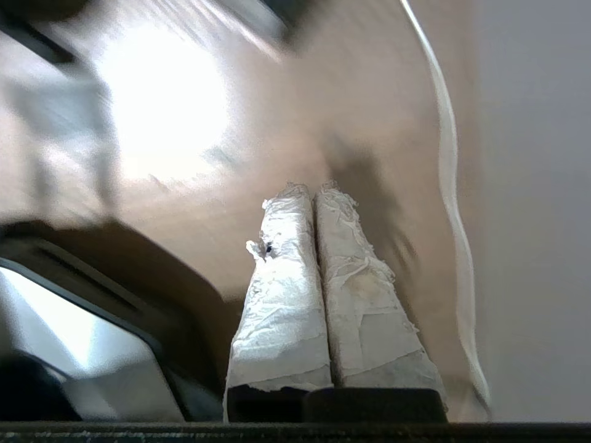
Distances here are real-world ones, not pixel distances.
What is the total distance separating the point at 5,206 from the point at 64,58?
9.19 inches

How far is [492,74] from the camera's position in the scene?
54.6 centimetres

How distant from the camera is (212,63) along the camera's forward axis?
1.876 feet

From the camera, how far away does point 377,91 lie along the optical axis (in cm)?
61.4

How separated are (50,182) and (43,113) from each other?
99 mm

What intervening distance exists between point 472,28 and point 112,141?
1.760 ft

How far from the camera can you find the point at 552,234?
50.2 cm

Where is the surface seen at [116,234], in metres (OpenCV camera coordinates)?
(-0.275, 0.020, 0.602)

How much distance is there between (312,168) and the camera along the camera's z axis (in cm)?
62.5

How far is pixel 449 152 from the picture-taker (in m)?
0.654

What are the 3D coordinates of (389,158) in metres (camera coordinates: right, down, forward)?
(0.149, -0.100, 0.640)

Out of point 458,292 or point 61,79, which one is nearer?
point 61,79

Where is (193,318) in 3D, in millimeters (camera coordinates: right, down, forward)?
(-168, 160, 649)

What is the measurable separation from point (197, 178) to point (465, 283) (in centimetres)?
50.0

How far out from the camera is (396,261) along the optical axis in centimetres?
68.7

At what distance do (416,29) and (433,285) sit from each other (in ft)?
1.372

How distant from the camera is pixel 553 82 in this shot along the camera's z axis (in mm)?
453

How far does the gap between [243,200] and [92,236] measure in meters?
0.238

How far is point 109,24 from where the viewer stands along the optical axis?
540mm
